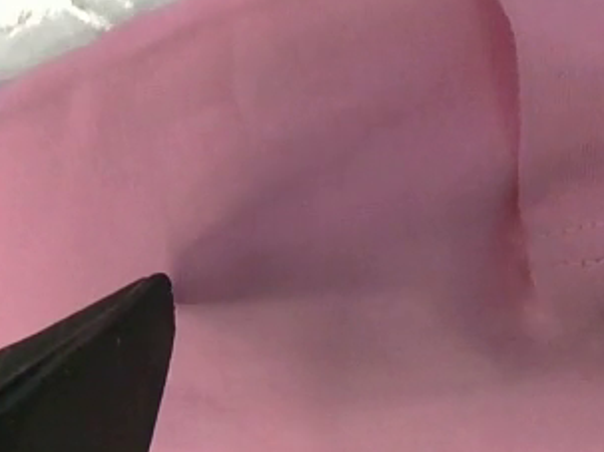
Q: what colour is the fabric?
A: the fabric is pink.
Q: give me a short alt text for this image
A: close-up of pink fabric beside a dark gripper tip
Q: Let me know whether the pink shirt at x=409, y=411 is farther from the camera than 120 mm. Return JSON.
A: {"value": true}
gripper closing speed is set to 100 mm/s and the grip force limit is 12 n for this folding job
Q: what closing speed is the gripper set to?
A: 100 mm/s
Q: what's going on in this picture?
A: a close-up of a piece of stitched pink cloth, with a dark gripper tip coming in at the lower left.
